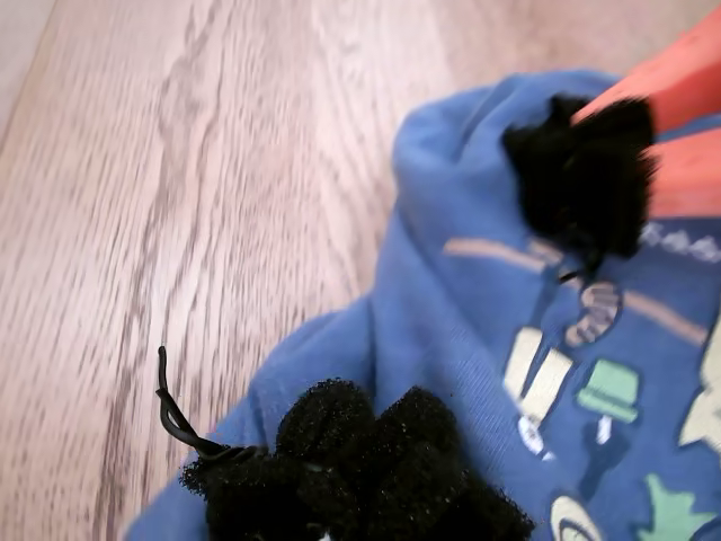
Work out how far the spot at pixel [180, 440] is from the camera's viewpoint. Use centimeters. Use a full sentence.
The spot at pixel [180, 440] has a depth from the camera of 13.3 centimeters.
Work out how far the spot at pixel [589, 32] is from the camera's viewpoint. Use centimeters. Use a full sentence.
The spot at pixel [589, 32] has a depth from the camera of 27.9 centimeters.
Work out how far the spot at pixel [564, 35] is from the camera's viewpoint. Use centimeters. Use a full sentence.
The spot at pixel [564, 35] has a depth from the camera of 27.4 centimeters.
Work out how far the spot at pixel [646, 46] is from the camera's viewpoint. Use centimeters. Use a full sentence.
The spot at pixel [646, 46] has a depth from the camera of 28.2 centimeters.
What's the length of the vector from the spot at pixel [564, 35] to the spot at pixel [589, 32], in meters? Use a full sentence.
The 3D distance between the spot at pixel [564, 35] and the spot at pixel [589, 32] comes to 0.022 meters.
